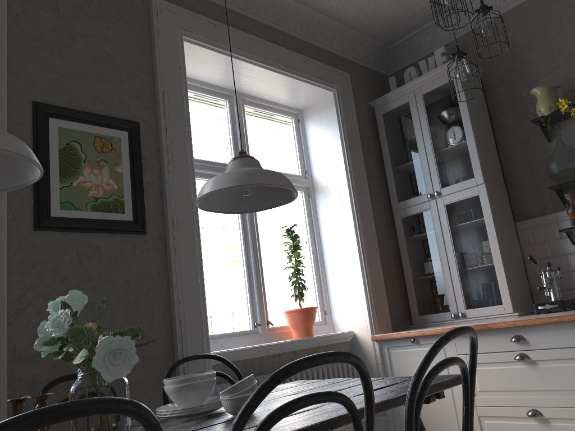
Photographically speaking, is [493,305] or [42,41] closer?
[42,41]

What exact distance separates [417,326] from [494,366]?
91 cm

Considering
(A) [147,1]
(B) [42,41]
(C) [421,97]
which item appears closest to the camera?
(B) [42,41]

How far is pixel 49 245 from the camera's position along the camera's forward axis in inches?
86.9

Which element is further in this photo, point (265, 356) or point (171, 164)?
point (265, 356)

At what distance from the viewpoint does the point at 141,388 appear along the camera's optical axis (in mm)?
2331

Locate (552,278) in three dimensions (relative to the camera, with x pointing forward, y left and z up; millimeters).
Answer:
(3237, -1587, -411)

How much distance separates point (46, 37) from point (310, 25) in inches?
80.6

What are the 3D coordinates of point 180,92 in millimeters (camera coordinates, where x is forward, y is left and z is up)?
(2887, 746, 712)

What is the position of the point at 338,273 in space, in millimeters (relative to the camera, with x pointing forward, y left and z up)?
(3816, -229, -442)

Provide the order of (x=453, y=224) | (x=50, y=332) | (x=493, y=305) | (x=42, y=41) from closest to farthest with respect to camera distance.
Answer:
(x=50, y=332)
(x=42, y=41)
(x=493, y=305)
(x=453, y=224)

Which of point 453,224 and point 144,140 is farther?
point 453,224

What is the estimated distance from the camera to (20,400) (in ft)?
4.01

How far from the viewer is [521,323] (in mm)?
2750

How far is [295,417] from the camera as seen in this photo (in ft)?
4.61

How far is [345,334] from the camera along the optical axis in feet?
11.9

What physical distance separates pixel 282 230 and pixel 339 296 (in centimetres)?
493

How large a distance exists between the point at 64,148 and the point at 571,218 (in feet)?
10.1

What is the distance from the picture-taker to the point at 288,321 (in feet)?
11.3

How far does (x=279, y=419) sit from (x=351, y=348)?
281cm

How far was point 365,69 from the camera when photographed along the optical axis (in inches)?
173

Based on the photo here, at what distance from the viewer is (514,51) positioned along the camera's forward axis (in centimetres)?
380

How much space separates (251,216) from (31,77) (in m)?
1.64
